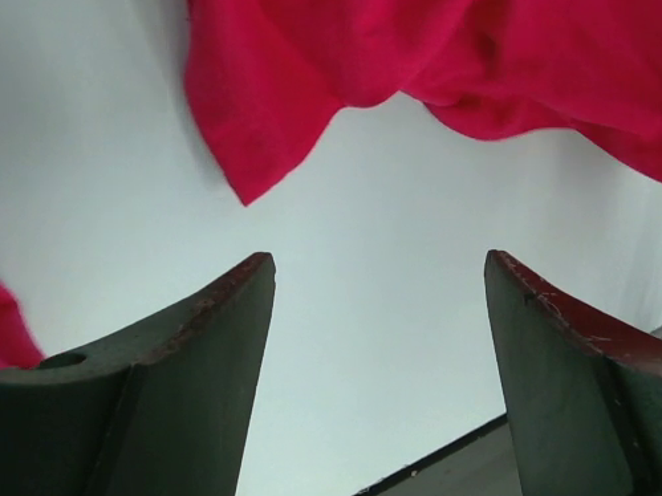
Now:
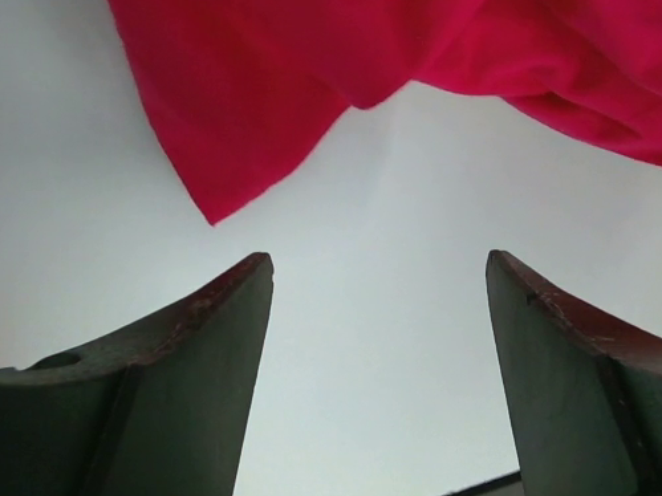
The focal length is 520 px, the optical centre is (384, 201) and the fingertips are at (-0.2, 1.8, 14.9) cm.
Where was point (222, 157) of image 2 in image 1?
[256, 147]
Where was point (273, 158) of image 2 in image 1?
[291, 148]
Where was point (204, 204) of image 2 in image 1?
[239, 188]
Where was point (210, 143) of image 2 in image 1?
[248, 136]
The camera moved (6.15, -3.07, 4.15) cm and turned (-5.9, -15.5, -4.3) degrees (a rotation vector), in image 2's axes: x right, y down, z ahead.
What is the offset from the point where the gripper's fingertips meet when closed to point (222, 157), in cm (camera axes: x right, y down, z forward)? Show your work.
In image 1: (256, 147)
Lens distortion: small
Corrected for the turn = (256, 147) rotated by (5.9, 15.5, 4.3) degrees = (405, 90)
Shift in x = 405 - 222 = 183 px
Pixels from centre = 405 - 384 = 21 px
Depth = (focal length * move right - pixels from centre * move ahead) / shift = (520 * 6.15 - 21 * 4.15) / 183 = (3198 - 87.15) / 183 = 3110.85 / 183 = 17.0 cm
Right of the camera = (x - centre x) * depth / focal length = (222 - 384) * 17.0 / 520 = -5.3 cm
Down from the camera = (y - centre y) * depth / focal length = (157 - 201) * 17.0 / 520 = -1.4 cm
Offset = (right, down, depth) - fingertips = (-5.3, -1.4, 17.0) - (-0.2, 1.8, 14.9) = (-5.1, -3.2, 2.1) cm
Between the fingers? no
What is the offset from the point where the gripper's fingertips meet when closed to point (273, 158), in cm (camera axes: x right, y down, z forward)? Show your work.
In image 1: (291, 148)
Lens distortion: small
Corrected for the turn = (291, 148) rotated by (5.9, 15.5, 4.3) degrees = (439, 92)
Shift in x = 439 - 273 = 166 px
Pixels from centre = 439 - 384 = 55 px
Depth = (focal length * move right - pixels from centre * move ahead) / shift = (520 * 6.15 - 55 * 4.15) / 166 = (3198 - 228.25) / 166 = 2969.75 / 166 = 17.9 cm
Right of the camera = (x - centre x) * depth / focal length = (273 - 384) * 17.9 / 520 = -3.8 cm
Down from the camera = (y - centre y) * depth / focal length = (158 - 201) * 17.9 / 520 = -1.5 cm
Offset = (right, down, depth) - fingertips = (-3.8, -1.5, 17.9) - (-0.2, 1.8, 14.9) = (-3.6, -3.3, 3.0) cm
Between the fingers? no
